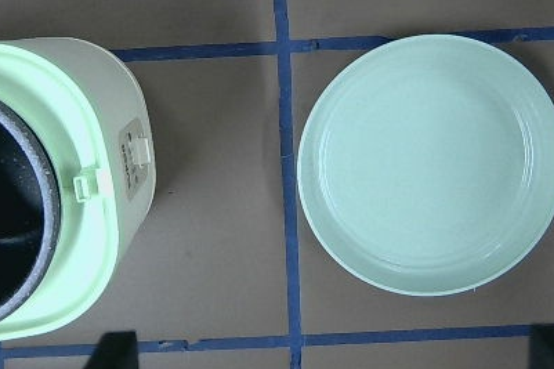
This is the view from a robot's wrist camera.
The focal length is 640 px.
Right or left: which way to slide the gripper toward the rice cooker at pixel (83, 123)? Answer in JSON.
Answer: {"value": "left"}
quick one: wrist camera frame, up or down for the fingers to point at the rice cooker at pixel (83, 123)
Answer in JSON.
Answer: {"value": "up"}
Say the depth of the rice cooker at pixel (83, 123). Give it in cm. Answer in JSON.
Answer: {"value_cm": 33.4}
